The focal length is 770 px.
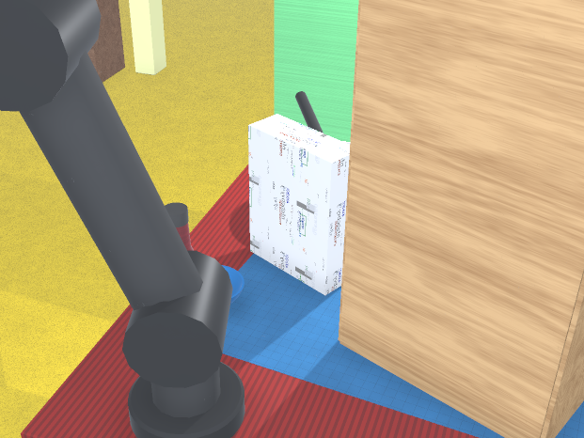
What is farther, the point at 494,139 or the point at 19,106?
the point at 494,139

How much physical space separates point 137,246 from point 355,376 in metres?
0.38

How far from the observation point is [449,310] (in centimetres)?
90.1

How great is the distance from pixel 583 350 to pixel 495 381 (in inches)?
4.13

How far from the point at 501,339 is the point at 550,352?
0.189 feet

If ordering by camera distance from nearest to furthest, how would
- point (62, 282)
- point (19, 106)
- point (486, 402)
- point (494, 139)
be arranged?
point (19, 106), point (494, 139), point (486, 402), point (62, 282)

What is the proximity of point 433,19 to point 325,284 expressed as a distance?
0.49m

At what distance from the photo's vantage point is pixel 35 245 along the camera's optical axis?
2.49 metres

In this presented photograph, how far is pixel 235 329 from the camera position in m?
1.08

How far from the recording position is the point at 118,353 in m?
1.04

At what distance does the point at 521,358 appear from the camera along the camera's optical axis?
33.73 inches

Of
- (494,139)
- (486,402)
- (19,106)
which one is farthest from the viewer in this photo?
(486,402)

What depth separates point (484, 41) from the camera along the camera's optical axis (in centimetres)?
73.6

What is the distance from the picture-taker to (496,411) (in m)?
0.91

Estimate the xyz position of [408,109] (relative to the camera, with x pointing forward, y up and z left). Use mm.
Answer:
(828, 118, -125)

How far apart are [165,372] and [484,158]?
407 mm

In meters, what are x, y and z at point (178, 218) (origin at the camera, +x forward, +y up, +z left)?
(0.904, 0.001, 0.133)

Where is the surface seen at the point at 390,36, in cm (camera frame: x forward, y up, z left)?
(80.6, 19.1, -10.3)

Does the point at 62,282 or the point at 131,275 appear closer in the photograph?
the point at 131,275

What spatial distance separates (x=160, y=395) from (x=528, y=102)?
51.3 cm

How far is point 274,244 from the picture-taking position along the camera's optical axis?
1197 mm

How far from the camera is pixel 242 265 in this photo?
3.994 feet
